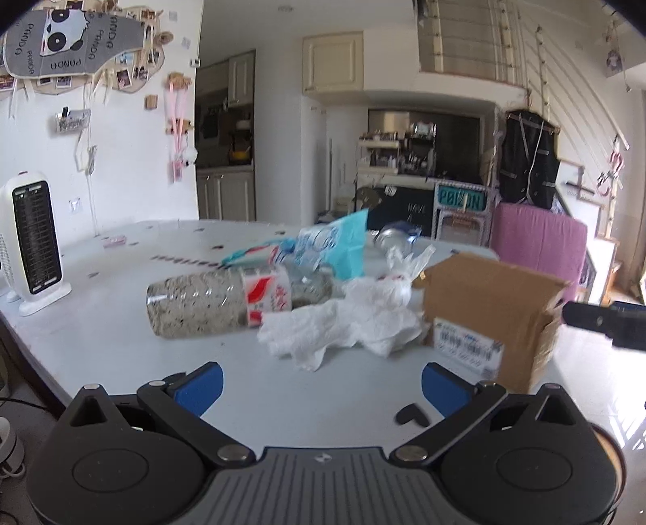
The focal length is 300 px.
farther from camera: the spot at pixel x=113, y=334 or the spot at pixel x=249, y=393? Answer: The spot at pixel x=113, y=334.
farther from camera: the spot at pixel x=547, y=161 or the spot at pixel x=339, y=381? Answer: The spot at pixel x=547, y=161.
farther from camera: the spot at pixel x=361, y=78 or the spot at pixel x=68, y=257? Answer: The spot at pixel x=361, y=78.
What depth does the camera see the spot at pixel x=308, y=425 at? Answer: 0.205 m.
